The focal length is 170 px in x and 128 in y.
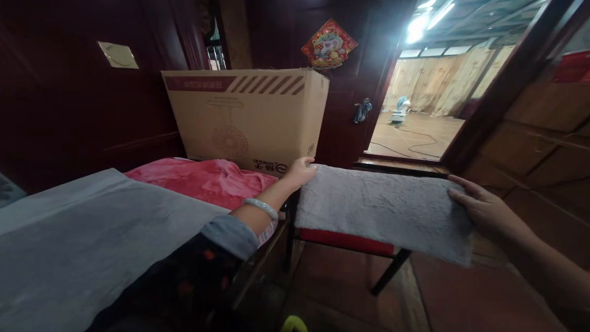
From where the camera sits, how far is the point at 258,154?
67.1cm

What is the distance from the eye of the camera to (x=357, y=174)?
38.9cm

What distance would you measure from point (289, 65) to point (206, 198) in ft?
5.336

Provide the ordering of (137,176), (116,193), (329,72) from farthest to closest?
1. (329,72)
2. (137,176)
3. (116,193)

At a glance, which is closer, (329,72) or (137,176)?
(137,176)

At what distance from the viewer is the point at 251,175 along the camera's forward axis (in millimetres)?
669

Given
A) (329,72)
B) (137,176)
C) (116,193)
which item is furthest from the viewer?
(329,72)

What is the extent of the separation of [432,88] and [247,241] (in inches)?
281.11

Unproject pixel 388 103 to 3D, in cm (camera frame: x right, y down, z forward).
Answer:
(312.9, -275.2, 570.5)

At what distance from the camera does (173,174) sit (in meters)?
0.650

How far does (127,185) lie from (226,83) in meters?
0.573

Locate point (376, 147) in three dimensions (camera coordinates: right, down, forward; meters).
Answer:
(1.214, -0.371, 2.592)

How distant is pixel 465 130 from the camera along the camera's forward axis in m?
1.728

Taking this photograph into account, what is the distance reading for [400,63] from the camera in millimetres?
4658

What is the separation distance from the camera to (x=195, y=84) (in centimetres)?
57.6

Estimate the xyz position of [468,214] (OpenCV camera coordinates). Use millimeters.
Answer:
(301, 110, 322)

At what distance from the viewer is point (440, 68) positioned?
4260mm

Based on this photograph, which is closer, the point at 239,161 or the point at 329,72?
the point at 239,161

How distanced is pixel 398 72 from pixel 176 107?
628.3 cm

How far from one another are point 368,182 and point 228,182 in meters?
0.473

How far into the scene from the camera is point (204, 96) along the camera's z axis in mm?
588

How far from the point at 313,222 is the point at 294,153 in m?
0.328
